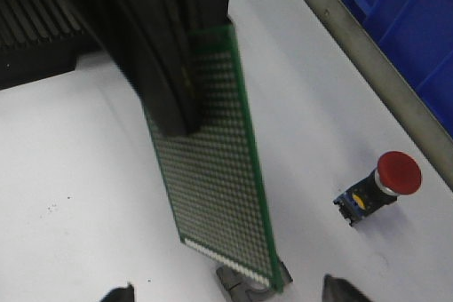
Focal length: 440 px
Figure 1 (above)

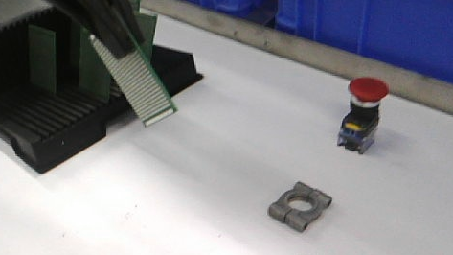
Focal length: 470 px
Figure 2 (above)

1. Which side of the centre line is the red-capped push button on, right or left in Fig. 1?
Right
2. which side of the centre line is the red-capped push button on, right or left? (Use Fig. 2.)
Right
